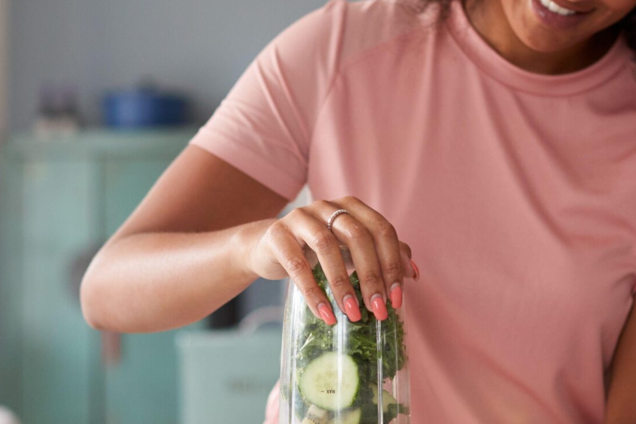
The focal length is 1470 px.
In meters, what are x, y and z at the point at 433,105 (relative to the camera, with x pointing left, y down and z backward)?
(-0.11, -0.10, -1.36)

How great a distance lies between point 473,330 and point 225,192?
0.84 ft

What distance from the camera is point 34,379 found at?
18.8ft

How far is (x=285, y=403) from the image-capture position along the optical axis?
101 centimetres

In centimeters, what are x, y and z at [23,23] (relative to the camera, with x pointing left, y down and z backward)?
(125, -80, -623)

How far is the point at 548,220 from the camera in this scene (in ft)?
4.37

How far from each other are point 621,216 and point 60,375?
459 centimetres

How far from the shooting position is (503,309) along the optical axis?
130cm

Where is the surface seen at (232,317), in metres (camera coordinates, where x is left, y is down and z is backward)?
(0.33, 0.41, -5.61)

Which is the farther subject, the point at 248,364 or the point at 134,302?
the point at 248,364

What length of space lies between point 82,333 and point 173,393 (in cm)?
43

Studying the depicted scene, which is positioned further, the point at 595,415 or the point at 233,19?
the point at 233,19

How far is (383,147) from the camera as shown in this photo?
1.35 meters

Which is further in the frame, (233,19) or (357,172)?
(233,19)

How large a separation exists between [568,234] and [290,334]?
400mm

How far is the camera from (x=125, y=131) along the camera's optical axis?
5.72m

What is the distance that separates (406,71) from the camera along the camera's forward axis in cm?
138

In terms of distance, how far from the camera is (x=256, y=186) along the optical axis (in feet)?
4.46

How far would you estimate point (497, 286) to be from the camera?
1302 millimetres

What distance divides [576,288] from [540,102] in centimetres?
18

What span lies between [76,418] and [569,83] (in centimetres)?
455

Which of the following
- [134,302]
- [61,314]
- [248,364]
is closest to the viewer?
[134,302]

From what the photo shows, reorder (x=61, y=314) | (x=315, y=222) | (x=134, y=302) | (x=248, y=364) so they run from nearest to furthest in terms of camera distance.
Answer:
(x=315, y=222)
(x=134, y=302)
(x=248, y=364)
(x=61, y=314)
